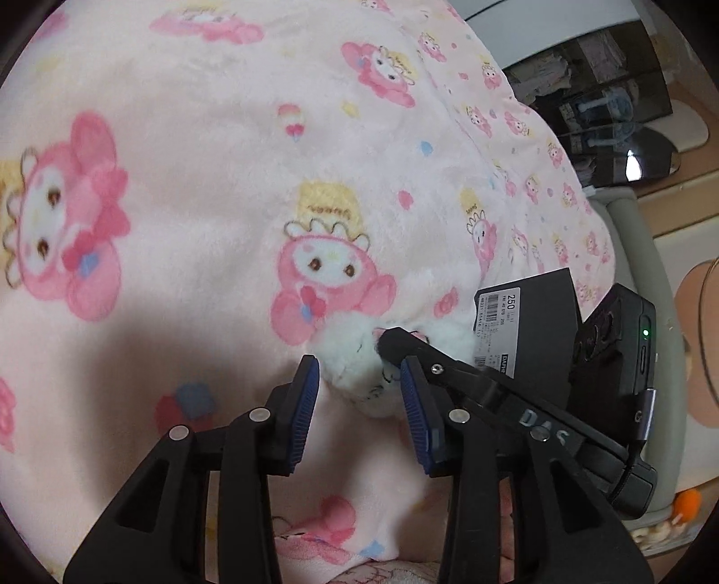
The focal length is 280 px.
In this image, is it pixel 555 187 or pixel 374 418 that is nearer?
pixel 374 418

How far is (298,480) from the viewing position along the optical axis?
0.111m

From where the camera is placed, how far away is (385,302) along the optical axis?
0.168 meters

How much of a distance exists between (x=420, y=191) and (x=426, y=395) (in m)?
0.180

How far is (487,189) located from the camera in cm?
30.4

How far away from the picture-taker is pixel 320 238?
0.150m

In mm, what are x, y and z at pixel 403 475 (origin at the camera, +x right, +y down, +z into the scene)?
(30, 118, 148)

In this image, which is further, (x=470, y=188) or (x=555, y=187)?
(x=555, y=187)

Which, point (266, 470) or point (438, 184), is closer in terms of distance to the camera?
point (266, 470)

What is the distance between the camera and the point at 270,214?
0.134 m

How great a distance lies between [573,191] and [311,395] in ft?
3.304

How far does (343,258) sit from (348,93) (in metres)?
0.143

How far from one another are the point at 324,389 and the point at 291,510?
69 mm

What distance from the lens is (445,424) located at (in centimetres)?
7.3

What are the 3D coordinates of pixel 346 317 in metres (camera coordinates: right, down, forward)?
(-0.006, 0.013, 0.150)

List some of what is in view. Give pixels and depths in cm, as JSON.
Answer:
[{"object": "plush toy", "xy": [350, 364], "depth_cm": 14.3}, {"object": "blanket", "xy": [224, 157], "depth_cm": 11.4}, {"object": "black box", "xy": [530, 328], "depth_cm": 21.9}]

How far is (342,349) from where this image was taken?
14.3 cm

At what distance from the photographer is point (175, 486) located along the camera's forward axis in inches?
1.69
